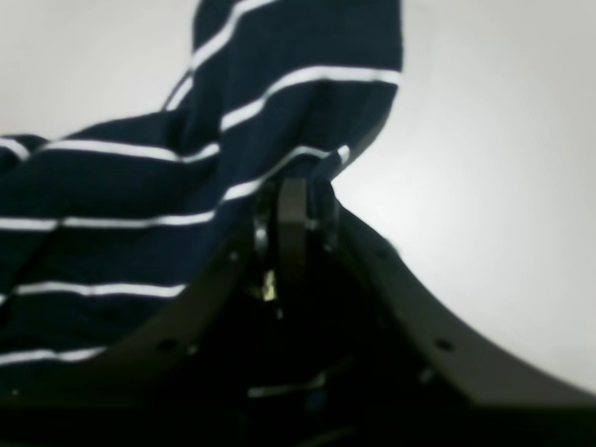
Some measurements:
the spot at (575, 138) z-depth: 0.135 meters
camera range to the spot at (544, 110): 0.139 meters
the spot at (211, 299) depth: 0.072 meters
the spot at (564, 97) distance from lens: 0.137 meters
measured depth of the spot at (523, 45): 0.142 meters
